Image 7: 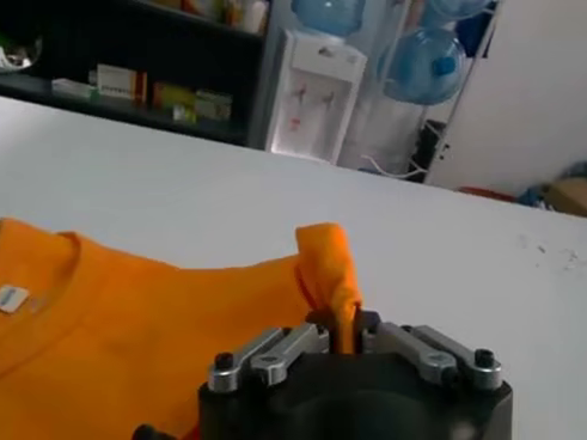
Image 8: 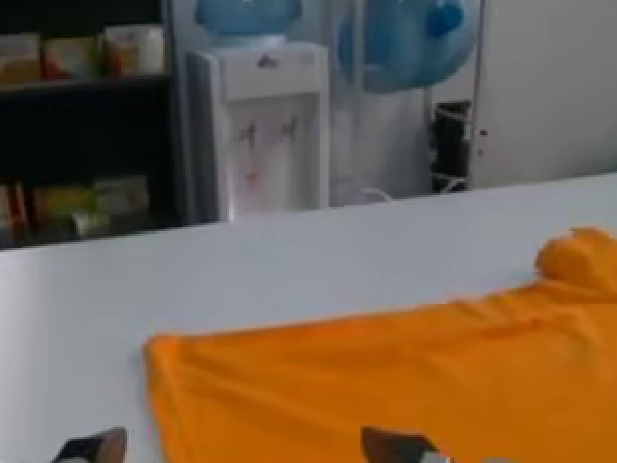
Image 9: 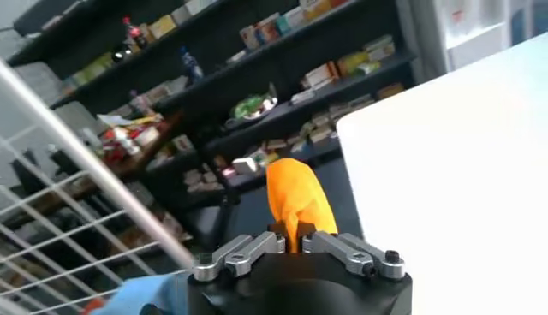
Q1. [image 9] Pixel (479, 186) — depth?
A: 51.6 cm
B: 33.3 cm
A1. B

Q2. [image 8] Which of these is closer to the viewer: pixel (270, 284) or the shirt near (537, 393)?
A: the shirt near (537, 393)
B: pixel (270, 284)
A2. A

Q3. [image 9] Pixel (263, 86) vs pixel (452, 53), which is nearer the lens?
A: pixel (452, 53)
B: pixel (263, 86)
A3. A

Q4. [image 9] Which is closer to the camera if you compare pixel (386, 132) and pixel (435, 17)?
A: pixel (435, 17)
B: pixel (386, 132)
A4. B

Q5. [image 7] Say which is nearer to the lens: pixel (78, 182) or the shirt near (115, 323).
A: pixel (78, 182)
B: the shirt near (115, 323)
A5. B

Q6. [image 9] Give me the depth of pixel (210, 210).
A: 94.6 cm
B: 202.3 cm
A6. B

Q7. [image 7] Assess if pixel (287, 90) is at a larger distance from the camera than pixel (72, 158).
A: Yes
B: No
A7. A

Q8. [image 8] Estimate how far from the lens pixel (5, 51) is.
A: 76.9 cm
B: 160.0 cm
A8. B

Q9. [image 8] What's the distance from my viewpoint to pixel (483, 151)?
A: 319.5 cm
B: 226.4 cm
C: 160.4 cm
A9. B

